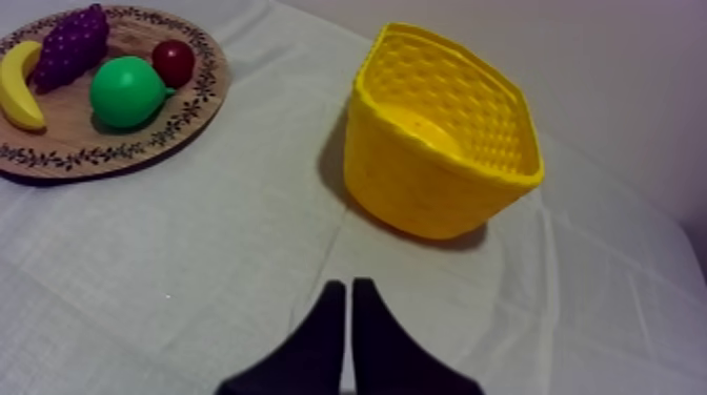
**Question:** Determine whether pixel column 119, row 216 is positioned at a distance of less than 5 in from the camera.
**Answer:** no

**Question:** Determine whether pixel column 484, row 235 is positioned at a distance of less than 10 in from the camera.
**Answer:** no

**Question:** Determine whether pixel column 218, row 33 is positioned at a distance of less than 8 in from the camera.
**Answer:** no

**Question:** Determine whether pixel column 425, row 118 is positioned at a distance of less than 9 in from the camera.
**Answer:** no

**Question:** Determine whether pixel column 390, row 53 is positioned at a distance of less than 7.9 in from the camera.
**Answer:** no

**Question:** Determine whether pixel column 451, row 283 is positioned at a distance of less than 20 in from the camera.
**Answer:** yes

